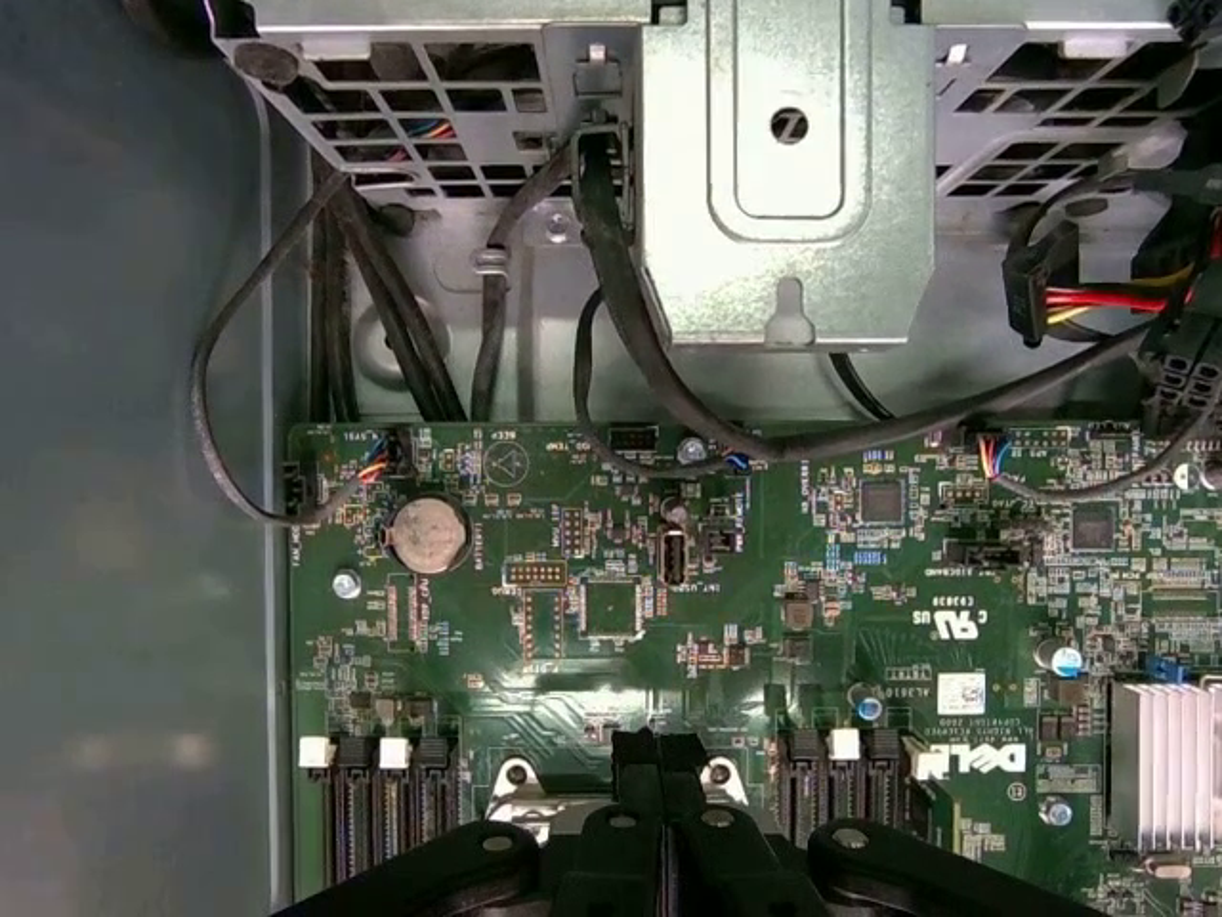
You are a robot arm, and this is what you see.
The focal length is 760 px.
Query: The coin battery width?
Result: 2.1 centimetres
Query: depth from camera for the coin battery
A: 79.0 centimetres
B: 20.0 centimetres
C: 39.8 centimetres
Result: B
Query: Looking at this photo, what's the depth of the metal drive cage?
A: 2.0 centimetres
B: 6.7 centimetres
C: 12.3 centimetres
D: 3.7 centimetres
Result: C
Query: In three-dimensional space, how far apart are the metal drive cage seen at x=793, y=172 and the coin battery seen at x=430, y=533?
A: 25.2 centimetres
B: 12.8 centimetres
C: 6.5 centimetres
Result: B
